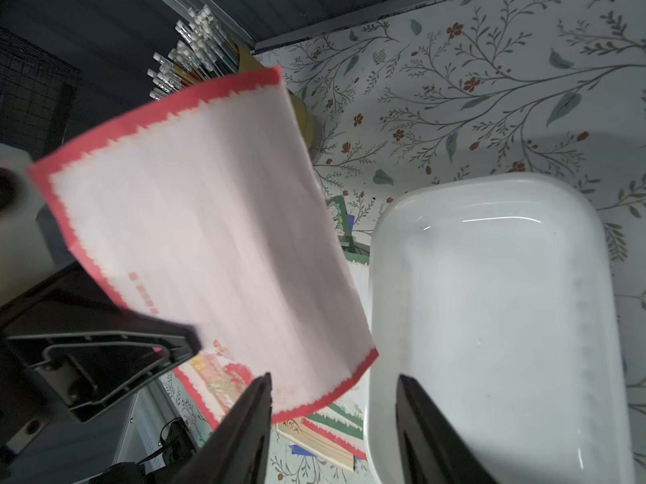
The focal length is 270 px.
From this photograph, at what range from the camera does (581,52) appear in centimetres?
22.7

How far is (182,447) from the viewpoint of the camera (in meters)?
0.499

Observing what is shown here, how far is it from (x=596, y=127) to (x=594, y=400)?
7.85 inches

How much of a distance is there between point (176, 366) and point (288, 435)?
0.291 metres

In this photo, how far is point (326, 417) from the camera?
32.5 centimetres

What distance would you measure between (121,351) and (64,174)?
0.274 ft

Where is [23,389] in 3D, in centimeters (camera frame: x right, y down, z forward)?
(-14.3, 6.6, 13.9)

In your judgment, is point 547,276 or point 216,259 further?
point 547,276

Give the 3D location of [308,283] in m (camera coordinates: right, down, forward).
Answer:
(-0.006, 0.018, 0.131)

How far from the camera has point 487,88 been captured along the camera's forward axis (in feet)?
0.898

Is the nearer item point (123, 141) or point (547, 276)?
point (123, 141)

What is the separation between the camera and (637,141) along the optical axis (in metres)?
0.196

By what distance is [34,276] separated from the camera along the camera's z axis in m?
0.147

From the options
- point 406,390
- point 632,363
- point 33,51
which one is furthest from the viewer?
point 33,51

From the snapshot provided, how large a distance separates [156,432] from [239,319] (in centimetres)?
63.8

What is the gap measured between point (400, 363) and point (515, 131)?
0.801 ft

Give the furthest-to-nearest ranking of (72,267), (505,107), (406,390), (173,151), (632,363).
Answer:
(505,107), (632,363), (72,267), (173,151), (406,390)

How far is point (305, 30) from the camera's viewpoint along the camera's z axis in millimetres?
508

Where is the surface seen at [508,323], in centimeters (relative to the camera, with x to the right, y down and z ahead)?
(16.2, 6.6, 22.8)

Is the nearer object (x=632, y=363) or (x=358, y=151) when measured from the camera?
(x=632, y=363)

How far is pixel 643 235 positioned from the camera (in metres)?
0.187

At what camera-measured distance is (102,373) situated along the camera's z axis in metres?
0.145

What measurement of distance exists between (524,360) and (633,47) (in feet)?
0.834
